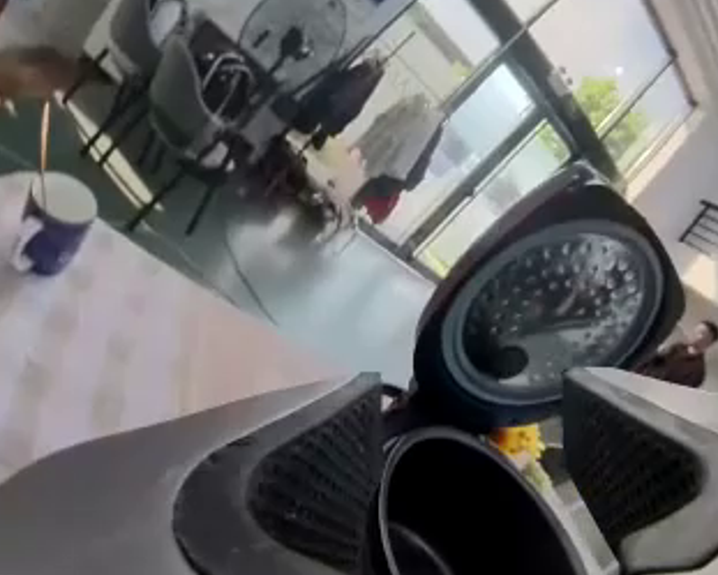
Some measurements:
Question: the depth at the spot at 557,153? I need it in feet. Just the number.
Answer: 10.8

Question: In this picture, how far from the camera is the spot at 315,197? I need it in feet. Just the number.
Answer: 9.6

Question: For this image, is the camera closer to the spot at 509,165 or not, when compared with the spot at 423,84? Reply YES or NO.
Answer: NO

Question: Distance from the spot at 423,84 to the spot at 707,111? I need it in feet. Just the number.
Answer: 13.0

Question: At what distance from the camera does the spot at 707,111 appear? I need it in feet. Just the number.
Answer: 8.8

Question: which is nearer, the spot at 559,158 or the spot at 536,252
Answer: spot at 536,252

